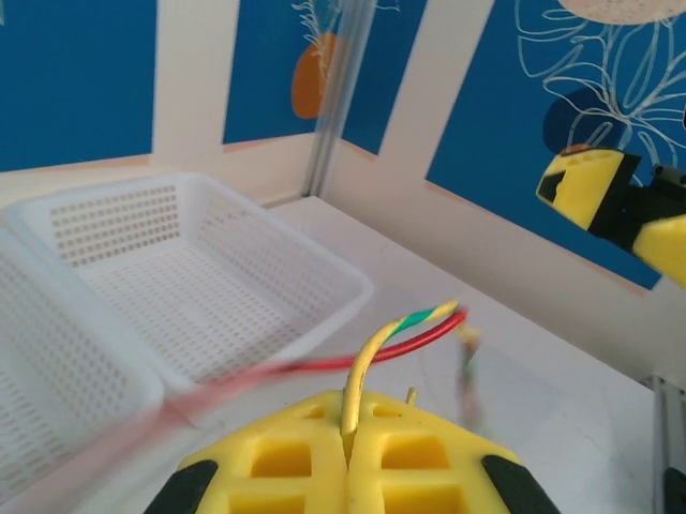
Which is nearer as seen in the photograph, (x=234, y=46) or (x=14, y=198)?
(x=14, y=198)

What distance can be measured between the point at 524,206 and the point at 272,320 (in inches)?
18.58

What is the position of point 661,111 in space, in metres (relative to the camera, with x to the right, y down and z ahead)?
(0.444, -0.202, 0.582)

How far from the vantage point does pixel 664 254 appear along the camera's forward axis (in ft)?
0.668

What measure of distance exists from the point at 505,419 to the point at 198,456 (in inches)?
20.92

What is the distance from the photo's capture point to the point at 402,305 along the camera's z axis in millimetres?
663

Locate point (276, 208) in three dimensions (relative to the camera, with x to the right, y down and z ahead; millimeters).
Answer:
(-132, -94, 822)

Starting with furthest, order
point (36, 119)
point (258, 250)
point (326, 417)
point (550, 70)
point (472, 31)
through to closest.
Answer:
point (472, 31) > point (550, 70) > point (258, 250) > point (36, 119) > point (326, 417)

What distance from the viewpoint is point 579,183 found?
0.939ft

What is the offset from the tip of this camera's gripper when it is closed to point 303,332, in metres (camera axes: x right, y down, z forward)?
(-0.053, 0.063, 0.450)

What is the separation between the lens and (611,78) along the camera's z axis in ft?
1.978

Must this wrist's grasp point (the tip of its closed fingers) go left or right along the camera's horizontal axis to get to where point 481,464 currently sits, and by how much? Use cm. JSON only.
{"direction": "right", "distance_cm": 1.9}

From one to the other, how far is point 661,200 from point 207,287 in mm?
493

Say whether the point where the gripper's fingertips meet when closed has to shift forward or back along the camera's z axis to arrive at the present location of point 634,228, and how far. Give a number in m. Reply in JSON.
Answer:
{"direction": "forward", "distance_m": 0.201}

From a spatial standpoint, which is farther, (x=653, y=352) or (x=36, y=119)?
(x=653, y=352)

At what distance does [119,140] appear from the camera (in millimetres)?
540

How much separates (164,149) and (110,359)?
368 mm

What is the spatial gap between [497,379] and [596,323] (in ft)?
0.871

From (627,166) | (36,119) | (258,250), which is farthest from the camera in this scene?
(258,250)

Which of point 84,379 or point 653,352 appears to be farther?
point 653,352

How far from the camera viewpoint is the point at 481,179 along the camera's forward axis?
751 mm

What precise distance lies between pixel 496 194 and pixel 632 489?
1.528ft

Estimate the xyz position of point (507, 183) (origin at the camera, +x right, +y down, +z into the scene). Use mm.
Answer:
(284, -126, 728)

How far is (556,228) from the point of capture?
703 mm

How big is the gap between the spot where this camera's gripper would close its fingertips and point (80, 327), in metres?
0.333

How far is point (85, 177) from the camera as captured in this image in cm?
52.7

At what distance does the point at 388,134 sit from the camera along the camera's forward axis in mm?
828
